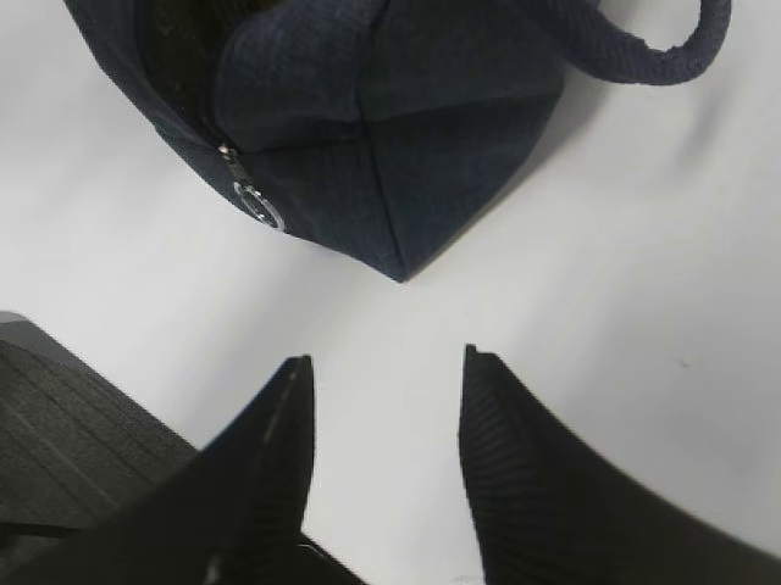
Q1. Determine if the end effector, advanced 5 cm along its pointing direction, would still be short of the strap handle near (594,45).
A1. Yes

Q2. In the wrist-mounted camera's picture, how far above or below the tool's aim does the strap handle near (594,45) appear?
A2. Up: 6.0 cm

